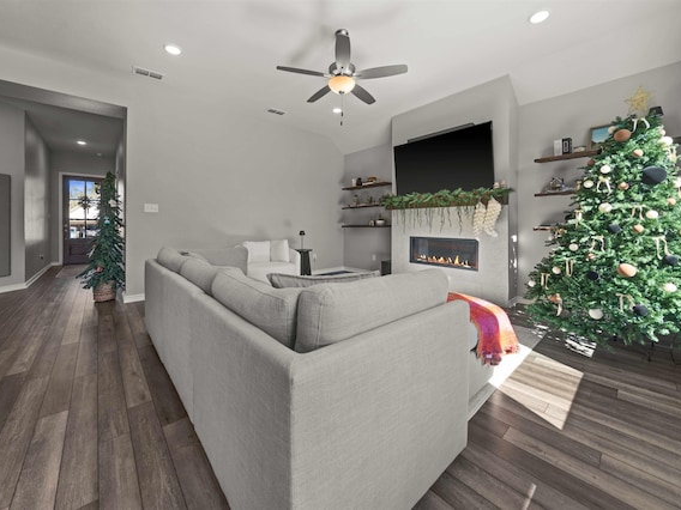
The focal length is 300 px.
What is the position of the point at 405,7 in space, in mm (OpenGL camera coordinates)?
(578, 2188, -2628)

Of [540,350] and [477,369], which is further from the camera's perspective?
[540,350]

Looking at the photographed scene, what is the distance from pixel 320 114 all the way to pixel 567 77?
11.3 ft

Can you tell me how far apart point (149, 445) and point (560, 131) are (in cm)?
503

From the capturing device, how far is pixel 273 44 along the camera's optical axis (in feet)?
10.3

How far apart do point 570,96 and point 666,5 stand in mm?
1078

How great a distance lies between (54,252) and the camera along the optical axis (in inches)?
292

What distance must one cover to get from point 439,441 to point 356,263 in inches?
215

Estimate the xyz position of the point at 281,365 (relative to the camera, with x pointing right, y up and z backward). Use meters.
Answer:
(-0.14, -0.26, -0.71)

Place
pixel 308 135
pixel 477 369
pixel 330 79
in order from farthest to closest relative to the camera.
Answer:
pixel 308 135 > pixel 330 79 > pixel 477 369

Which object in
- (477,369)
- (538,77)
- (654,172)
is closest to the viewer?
(477,369)

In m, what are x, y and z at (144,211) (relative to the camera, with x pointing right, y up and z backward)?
(-2.73, 0.61, -4.15)

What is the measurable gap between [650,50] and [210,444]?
505 cm

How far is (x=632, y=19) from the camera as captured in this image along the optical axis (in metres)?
2.84

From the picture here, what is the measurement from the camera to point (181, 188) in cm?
447

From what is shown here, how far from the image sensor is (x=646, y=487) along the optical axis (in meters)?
1.19

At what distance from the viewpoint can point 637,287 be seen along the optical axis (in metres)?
2.22

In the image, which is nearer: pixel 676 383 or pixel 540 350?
pixel 676 383

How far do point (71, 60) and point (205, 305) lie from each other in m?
4.21

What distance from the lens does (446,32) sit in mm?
2966

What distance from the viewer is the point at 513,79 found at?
3.80 metres

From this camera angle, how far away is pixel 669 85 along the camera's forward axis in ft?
10.2

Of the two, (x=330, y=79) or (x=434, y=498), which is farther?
(x=330, y=79)
